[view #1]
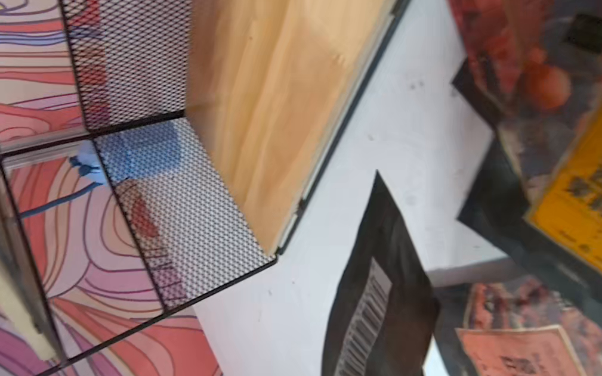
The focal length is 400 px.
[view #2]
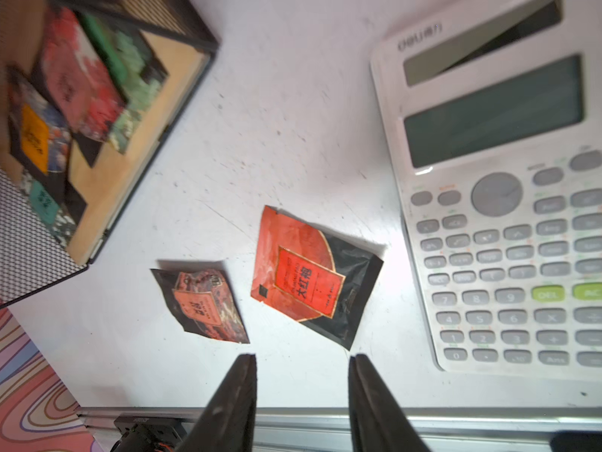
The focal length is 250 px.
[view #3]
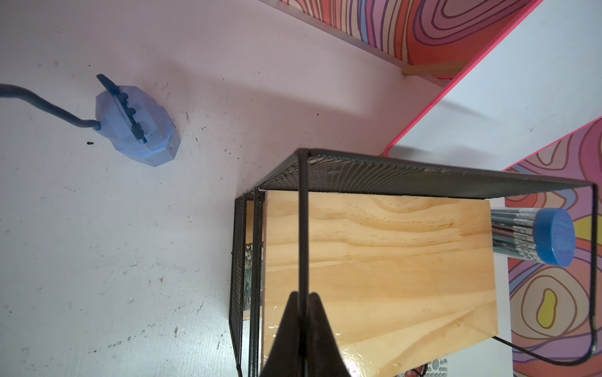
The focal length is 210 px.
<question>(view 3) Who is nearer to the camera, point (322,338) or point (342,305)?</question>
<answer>point (322,338)</answer>
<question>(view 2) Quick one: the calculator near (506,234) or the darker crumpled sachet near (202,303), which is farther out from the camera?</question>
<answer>the darker crumpled sachet</answer>
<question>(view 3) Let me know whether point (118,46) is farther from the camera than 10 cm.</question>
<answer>yes</answer>
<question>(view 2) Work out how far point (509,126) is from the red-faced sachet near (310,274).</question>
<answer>13.1 cm</answer>
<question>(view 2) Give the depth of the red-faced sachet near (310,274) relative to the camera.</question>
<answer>17.9 cm</answer>
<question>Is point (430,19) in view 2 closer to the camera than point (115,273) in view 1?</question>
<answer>yes</answer>
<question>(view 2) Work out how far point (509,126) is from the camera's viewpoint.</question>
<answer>10.3 cm</answer>
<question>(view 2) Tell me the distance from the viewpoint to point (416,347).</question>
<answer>17.3 cm</answer>
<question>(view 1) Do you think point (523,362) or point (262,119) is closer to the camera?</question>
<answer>point (523,362)</answer>
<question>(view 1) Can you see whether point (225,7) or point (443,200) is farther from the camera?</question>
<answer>point (225,7)</answer>
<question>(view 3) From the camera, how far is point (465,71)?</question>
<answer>24.3 cm</answer>
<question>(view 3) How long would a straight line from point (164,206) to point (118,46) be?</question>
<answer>19.5 cm</answer>
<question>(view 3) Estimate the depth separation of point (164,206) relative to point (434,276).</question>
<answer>6.3 cm</answer>
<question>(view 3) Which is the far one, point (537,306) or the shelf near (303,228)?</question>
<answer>point (537,306)</answer>
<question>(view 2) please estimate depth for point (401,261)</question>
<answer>15.4 cm</answer>
